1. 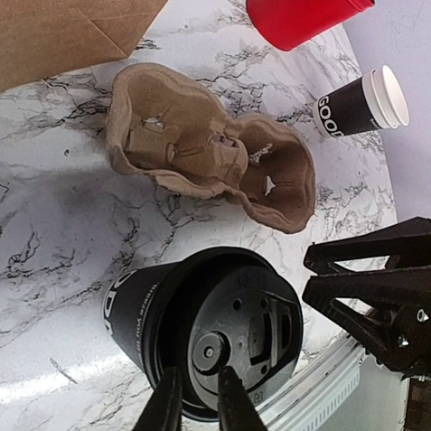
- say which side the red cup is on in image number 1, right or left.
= right
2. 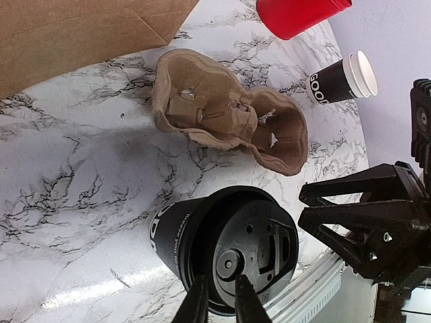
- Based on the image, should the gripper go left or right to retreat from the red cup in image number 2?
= left
